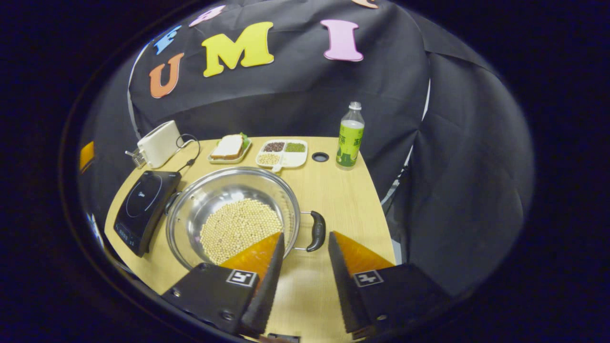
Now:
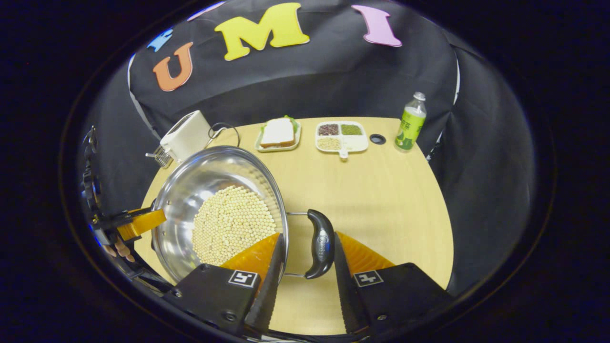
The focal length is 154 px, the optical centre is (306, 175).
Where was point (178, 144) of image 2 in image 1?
[150, 147]
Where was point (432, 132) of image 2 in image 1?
[397, 154]
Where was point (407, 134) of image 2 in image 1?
[343, 149]
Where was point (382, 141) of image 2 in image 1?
[325, 159]
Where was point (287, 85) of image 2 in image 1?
[249, 105]
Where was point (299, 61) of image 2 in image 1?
[262, 82]
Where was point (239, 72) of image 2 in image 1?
[213, 88]
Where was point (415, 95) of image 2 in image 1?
[350, 105]
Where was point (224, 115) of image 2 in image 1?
[195, 128]
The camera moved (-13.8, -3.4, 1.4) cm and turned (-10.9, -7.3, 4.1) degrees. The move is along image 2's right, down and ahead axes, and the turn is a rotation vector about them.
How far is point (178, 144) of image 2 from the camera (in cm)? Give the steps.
Match in image 1: (150, 147)
Lens distortion: too large to triangulate
Depth by eye ≈ 41.7 cm
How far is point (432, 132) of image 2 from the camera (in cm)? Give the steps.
Match in image 1: (397, 154)
Lens distortion: too large to triangulate
Depth by eye ≈ 64.9 cm
